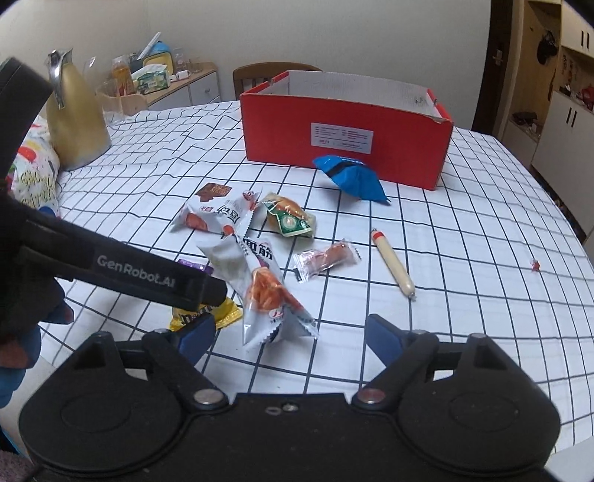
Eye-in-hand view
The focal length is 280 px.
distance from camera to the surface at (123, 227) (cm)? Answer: 29.4 cm.
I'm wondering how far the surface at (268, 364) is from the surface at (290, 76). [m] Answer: 0.492 m.
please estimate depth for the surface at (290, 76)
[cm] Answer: 45.0 cm.
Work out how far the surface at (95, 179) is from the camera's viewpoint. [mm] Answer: 397 mm.
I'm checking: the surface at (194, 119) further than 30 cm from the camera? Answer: Yes.
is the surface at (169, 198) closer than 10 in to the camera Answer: No.
